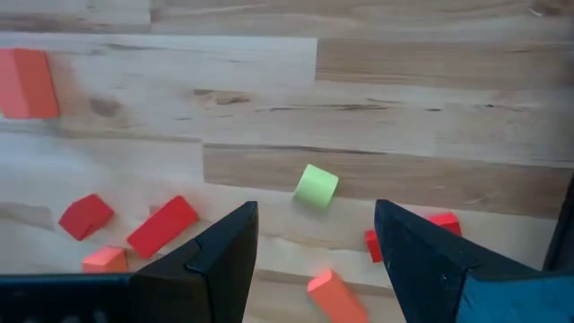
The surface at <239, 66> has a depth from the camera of 247 mm.
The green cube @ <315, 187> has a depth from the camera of 254 mm.
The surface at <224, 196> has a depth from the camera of 283 mm.
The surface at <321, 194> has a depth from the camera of 252 mm.
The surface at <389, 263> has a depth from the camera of 93 mm.
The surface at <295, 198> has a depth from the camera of 271 mm.
